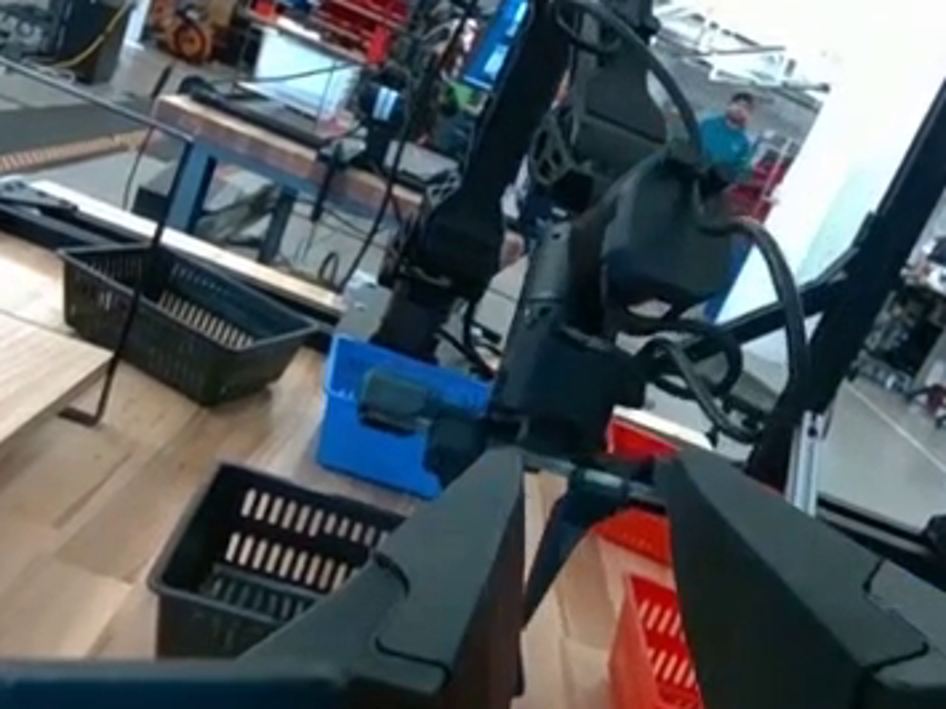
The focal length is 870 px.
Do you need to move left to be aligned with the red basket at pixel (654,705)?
No
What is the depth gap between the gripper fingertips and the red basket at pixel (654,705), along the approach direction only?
About 0.220 m
